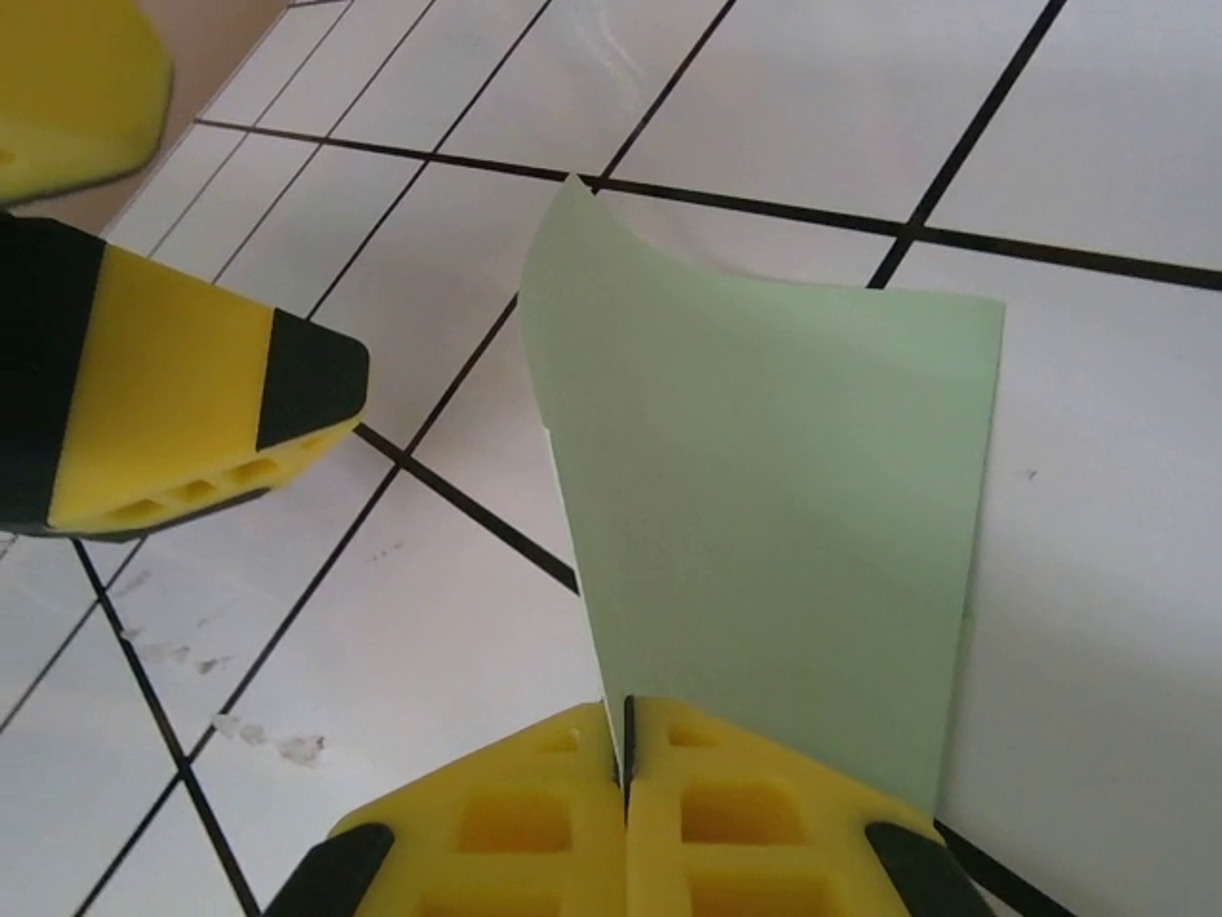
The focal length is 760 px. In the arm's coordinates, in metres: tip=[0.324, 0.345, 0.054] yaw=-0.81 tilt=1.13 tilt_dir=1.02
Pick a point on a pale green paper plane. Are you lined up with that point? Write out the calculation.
Pale green paper plane: at (764, 497)
Going straight down, the gripper lands at: (752, 802)
Error right in the picture ≈ 0.011 m
Error up in the picture ≈ 0.052 m
Picture right, in the arm's axes = (cos(yaw), sin(yaw)) = (cos(-0.81), sin(-0.81)) = (0.689, -0.724)
Picture up, in the arm's axes = (-sin(yaw), cos(yaw)) = (0.724, 0.689)
Move = error right · picture right + error up · picture up = 0.011 · (0.689, -0.724) + 0.052 · (0.724, 0.689) = (0.045, 0.028) m
Target = tip + move = (0.324, 0.345) + (0.045, 0.028) = (0.369, 0.373) m
Length of the move = √(0.045² + 0.028²) = 0.053 m
Lined up (within 0.02 m)? 0.053 ≥ 0.02, so no
